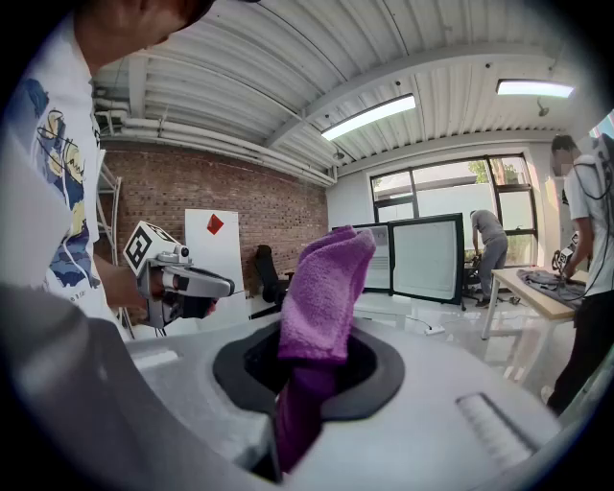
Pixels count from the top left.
Operator: Estimate how far the spot at pixel column 212, row 279 lies from the spot at pixel column 290, row 212 in the physical scene. Round it. Tell me briefly.
Robot: Roughly 2.5 m.
Operator: Estimate how far the spot at pixel column 369, row 144 lies from the spot at pixel column 362, row 141 in the physical scene. Round it. Tell me briefly.
Robot: Roughly 0.2 m.
Operator: Estimate how far the spot at pixel column 298, row 167 lies from the spot at pixel column 310, row 190 in the physical scene. Round it. Tell me briefly.
Robot: Roughly 0.7 m.
Operator: Which of the spot at pixel column 212, row 279 and the spot at pixel column 290, row 212 is at the front, depth-wise? Tell me briefly.
Robot: That would be the spot at pixel column 212, row 279.
